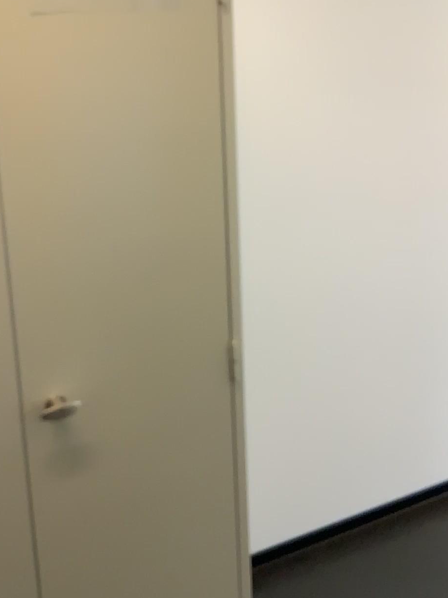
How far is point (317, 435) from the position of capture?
2630mm

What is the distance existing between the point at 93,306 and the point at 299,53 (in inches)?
43.1

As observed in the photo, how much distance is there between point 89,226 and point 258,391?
1.09 m

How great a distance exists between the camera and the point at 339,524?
9.14ft

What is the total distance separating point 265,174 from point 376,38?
1.83ft

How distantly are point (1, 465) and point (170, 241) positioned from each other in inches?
21.4

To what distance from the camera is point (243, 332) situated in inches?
93.2

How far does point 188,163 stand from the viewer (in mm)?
1590

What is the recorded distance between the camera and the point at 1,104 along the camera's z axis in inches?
54.1

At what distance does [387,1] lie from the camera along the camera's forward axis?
7.75 ft

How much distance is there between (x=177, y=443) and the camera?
1741mm

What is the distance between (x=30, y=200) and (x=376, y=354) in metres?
1.55

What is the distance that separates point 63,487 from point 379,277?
1364mm

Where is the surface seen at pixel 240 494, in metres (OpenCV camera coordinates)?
(0.04, 0.47, 1.96)

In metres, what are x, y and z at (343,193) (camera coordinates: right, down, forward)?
(0.37, -0.33, 2.44)

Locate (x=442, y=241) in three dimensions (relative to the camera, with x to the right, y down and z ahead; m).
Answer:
(0.74, -0.20, 2.72)

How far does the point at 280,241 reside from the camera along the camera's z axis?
7.75 ft

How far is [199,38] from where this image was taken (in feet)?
5.05
